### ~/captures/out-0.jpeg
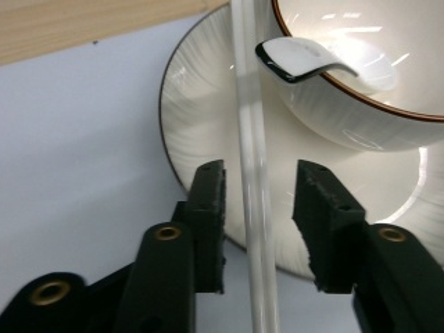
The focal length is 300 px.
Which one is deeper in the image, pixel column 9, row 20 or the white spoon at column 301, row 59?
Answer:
pixel column 9, row 20
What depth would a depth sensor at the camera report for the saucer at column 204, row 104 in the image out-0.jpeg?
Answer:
17.4 centimeters
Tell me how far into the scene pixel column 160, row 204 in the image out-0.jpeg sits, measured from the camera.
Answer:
16.1 centimeters
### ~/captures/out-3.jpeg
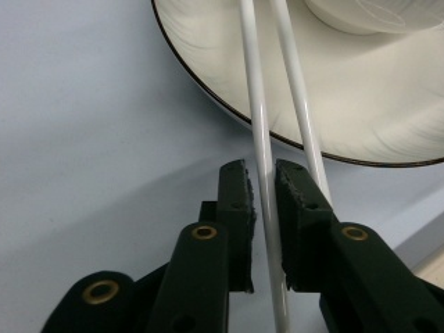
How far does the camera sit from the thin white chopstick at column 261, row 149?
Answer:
9.7 centimeters
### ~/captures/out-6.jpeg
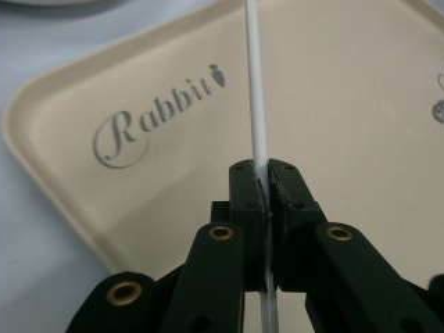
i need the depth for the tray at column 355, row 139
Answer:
21.1 centimeters
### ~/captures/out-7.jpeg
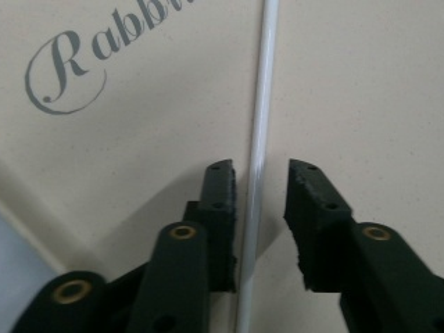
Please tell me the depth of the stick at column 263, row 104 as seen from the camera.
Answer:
13.3 centimeters
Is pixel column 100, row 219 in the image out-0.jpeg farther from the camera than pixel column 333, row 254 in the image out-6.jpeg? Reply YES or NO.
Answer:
YES
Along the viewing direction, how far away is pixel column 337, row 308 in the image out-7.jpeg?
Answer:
11.2 centimeters
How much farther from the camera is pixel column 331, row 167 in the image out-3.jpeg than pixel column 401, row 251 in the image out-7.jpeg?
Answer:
7.9 centimeters
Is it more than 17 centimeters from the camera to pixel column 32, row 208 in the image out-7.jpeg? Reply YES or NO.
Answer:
NO
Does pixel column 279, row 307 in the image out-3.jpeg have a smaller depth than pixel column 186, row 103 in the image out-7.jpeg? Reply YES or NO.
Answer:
YES
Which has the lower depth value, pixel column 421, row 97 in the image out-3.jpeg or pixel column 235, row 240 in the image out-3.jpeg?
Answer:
pixel column 235, row 240 in the image out-3.jpeg
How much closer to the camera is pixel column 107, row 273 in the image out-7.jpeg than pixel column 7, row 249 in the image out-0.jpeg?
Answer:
4.4 centimeters
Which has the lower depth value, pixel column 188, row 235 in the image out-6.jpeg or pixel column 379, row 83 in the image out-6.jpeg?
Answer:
pixel column 188, row 235 in the image out-6.jpeg
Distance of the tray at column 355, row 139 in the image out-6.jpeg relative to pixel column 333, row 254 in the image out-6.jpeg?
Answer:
16.9 centimeters
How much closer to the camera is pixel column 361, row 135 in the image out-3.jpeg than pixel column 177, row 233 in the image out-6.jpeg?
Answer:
2.3 centimeters
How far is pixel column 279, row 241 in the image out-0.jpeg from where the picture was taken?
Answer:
13.8 centimeters
